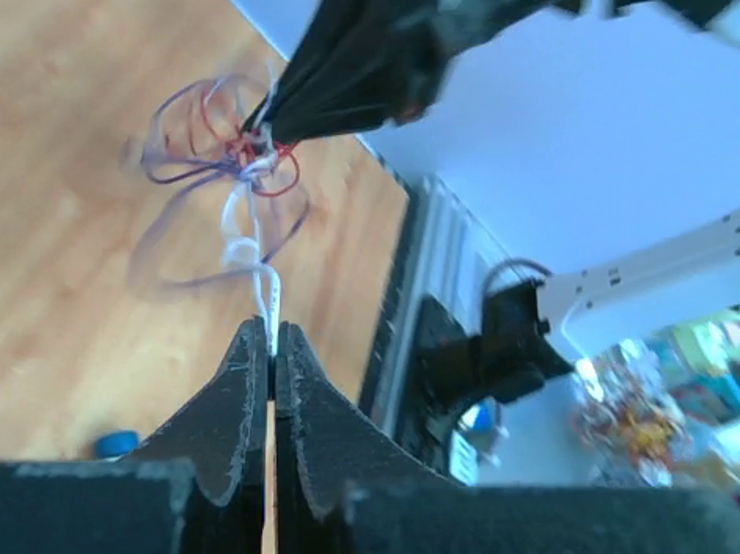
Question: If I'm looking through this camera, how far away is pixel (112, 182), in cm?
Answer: Pixel (112, 182) sits about 48 centimetres away.

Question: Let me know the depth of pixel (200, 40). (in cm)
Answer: 63 centimetres, roughly.

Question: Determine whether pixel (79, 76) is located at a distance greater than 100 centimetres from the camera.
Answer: no

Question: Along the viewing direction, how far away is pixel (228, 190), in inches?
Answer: It's about 23 inches away.

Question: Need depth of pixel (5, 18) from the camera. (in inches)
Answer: Approximately 18 inches.

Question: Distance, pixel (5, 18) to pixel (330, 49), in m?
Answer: Around 0.29 metres, point to point.

